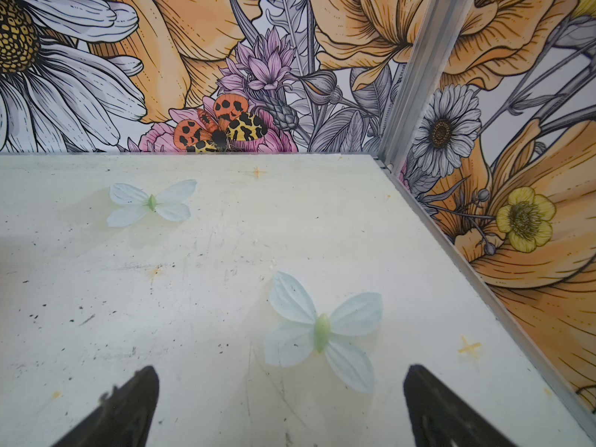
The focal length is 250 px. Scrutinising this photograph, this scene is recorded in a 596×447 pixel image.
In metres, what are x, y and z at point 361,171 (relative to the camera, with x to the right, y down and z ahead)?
(0.096, -0.072, 0.392)

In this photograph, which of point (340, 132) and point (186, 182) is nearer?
point (186, 182)

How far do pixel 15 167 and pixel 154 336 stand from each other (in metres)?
0.315

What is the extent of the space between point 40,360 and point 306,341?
192mm

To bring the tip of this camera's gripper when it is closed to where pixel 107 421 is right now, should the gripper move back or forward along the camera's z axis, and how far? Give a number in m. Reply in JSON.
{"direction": "back", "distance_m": 0.030}

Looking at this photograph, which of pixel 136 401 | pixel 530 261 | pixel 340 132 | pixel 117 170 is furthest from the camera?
pixel 340 132

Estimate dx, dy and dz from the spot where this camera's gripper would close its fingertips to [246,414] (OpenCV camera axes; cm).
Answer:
(-2.8, 6.6, 6.9)

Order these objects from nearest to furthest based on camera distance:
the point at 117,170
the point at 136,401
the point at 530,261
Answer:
1. the point at 136,401
2. the point at 530,261
3. the point at 117,170

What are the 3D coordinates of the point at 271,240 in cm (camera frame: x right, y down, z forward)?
(-3.0, 1.8, 27.5)

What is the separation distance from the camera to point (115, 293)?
8.14 inches

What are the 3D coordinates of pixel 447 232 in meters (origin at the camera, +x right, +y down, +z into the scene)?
(0.225, 0.015, 0.395)

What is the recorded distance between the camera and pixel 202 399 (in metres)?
0.163

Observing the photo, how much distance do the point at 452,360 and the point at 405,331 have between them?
0.039 metres

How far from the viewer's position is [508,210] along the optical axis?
0.310 meters

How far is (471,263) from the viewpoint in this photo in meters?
0.354

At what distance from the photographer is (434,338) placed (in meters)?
0.221

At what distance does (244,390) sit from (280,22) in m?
0.405

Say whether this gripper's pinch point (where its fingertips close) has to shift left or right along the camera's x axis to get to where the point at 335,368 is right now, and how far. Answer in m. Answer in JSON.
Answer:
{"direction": "right", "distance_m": 0.034}

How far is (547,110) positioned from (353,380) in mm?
315

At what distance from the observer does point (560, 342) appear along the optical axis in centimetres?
25.7

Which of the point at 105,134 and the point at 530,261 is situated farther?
the point at 105,134

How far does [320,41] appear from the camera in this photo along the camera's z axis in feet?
1.223

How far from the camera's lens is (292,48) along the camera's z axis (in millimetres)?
369

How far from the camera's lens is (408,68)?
0.422 meters

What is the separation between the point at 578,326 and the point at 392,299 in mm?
173

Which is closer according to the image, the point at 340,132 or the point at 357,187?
the point at 357,187

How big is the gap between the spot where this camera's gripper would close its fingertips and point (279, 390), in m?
0.101
